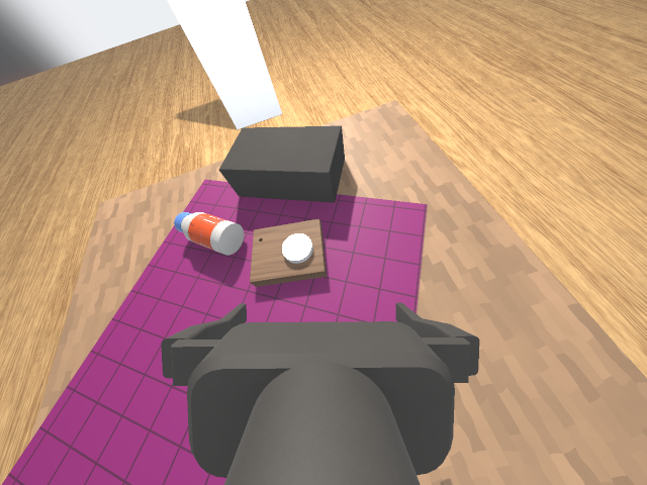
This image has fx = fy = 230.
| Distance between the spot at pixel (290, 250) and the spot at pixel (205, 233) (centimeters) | 11.3 |
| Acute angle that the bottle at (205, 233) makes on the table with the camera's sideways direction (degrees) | 24 |
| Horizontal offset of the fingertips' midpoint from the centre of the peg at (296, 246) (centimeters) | 10.3 |
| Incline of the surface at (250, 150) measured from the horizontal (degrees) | 0 |
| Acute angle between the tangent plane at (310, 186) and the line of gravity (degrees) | 0 |
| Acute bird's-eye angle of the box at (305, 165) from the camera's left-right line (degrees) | 12 |
